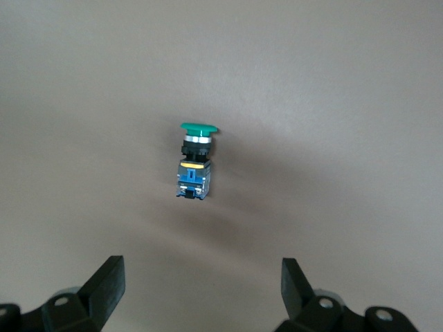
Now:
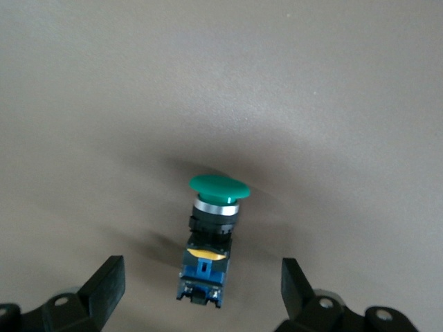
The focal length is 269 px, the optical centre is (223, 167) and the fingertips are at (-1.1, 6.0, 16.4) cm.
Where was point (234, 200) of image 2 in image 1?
[207, 134]
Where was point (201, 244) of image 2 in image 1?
[188, 160]
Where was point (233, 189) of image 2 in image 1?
[206, 127]
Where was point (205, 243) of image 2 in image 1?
[191, 160]
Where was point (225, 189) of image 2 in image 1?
[201, 127]
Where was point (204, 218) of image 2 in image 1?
[189, 145]
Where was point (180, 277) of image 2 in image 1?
[177, 182]
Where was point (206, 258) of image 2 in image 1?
[191, 167]
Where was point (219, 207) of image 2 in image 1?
[197, 137]
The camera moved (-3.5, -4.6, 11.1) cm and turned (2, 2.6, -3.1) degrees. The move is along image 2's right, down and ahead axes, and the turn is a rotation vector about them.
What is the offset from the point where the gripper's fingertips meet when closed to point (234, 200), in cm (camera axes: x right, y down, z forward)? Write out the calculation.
Same point in image 1: (207, 134)
Lens distortion: small
Without the rotation = (207, 134) rotated by (-2, -2.6, 3.1) degrees = (196, 142)
Shift in y = 142 - 200 = -58 px
Pixels from centre = 142 - 167 = -25 px
Depth = (focal length * move down - pixels from centre * move ahead) / shift = (269 * (-4.6) - (-25) * 11.1) / (-58) = (-1237.4 - (-277.5)) / (-58) = -959.9 / (-58) = 16.6 cm
Right of the camera = (x - centre x) * depth / focal length = (234 - 223) * 16.6 / 269 = 0.7 cm
Down from the camera = (y - centre y) * depth / focal length = (200 - 167) * 16.6 / 269 = 2.0 cm
Offset = (right, down, depth) - fingertips = (0.7, 2.0, 16.6) - (-1.1, 6.0, 16.4) = (1.8, -4.0, 0.2) cm
Between the fingers? no
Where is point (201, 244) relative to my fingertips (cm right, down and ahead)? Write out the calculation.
Same point in image 1: (188, 160)
Lens distortion: small
Without the rotation = (188, 160) rotated by (-2, -2.6, 3.1) degrees = (176, 167)
Shift in y = 167 - 244 = -77 px
Pixels from centre = 167 - 167 = 0 px
Depth = (focal length * move down - pixels from centre * move ahead) / shift = (269 * (-4.6) - 0 * 11.1) / (-77) = (-1237.4 - 0) / (-77) = -1237.4 / (-77) = 16.1 cm
Right of the camera = (x - centre x) * depth / focal length = (201 - 223) * 16.1 / 269 = -1.3 cm
Down from the camera = (y - centre y) * depth / focal length = (244 - 167) * 16.1 / 269 = 4.6 cm
Offset = (right, down, depth) - fingertips = (-1.3, 4.6, 16.1) - (-1.1, 6.0, 16.4) = (-0.2, -1.4, -0.3) cm
Between the fingers? maybe
